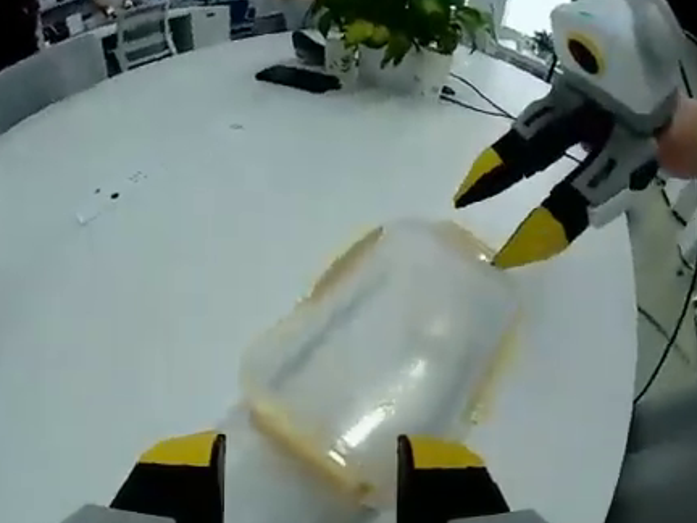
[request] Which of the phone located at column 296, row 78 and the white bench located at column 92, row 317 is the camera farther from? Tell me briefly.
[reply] I'd go with the phone.
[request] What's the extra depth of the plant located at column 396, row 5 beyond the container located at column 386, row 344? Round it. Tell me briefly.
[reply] 24 cm farther.
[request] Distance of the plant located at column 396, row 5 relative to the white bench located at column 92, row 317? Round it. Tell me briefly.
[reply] Around 65 cm, point to point.
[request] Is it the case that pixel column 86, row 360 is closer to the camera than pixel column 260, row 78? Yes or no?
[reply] Yes
